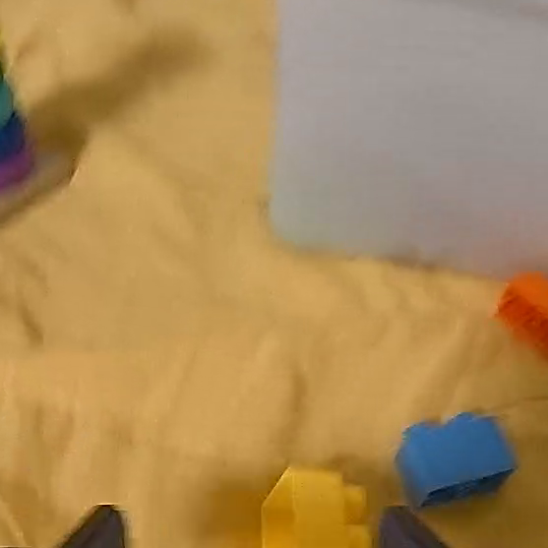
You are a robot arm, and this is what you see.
Query: Measuring horizontal pixel position from the image's left edge, is the orange brick @ 542,313 farther from that edge than the blue brick @ 454,459?
Result: Yes
Query: Suppose a bug flipped the camera feed horizontally. Would the orange brick @ 542,313 then show up to the right or left of the blue brick @ 454,459?
Result: Left
